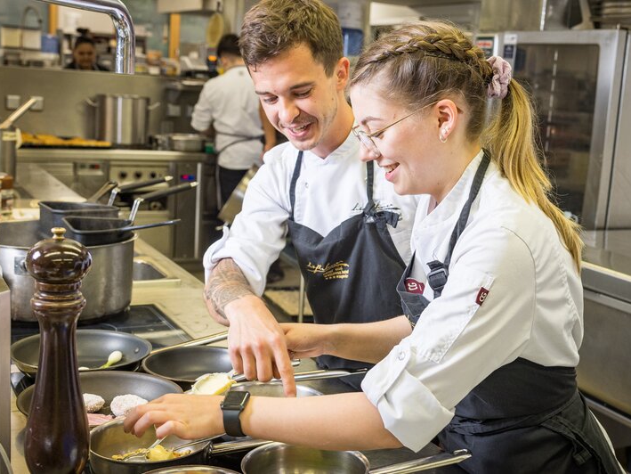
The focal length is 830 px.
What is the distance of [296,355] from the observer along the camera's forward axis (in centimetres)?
163

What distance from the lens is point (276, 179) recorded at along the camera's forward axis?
82.1 inches

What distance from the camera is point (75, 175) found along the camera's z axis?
6376 millimetres

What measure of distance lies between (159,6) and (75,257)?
728cm

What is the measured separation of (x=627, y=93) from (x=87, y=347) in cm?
272

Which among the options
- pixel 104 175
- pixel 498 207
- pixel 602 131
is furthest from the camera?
pixel 104 175

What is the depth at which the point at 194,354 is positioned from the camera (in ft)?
5.30

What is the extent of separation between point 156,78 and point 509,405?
6277 millimetres

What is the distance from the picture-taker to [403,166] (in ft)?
4.51

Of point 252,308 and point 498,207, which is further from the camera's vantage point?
point 252,308

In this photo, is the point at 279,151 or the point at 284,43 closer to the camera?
the point at 284,43

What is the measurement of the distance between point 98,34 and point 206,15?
107 centimetres

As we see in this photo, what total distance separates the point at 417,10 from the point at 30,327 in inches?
167

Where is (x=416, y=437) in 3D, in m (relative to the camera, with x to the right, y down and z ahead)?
(0.14, 0.29, 1.19)

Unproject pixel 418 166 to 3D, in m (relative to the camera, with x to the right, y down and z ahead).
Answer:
(0.17, -0.12, 1.37)

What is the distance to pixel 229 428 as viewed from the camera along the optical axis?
3.92 feet

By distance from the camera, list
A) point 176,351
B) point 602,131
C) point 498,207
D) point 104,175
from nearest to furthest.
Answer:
point 498,207 → point 176,351 → point 602,131 → point 104,175

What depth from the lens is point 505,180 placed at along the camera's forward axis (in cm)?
138

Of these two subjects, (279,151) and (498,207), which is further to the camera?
(279,151)

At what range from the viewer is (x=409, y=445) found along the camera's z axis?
3.93 feet

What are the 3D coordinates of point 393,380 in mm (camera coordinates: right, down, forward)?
(111, 204, 1186)

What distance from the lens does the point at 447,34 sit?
144 cm

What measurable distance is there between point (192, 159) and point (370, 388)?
5722 mm
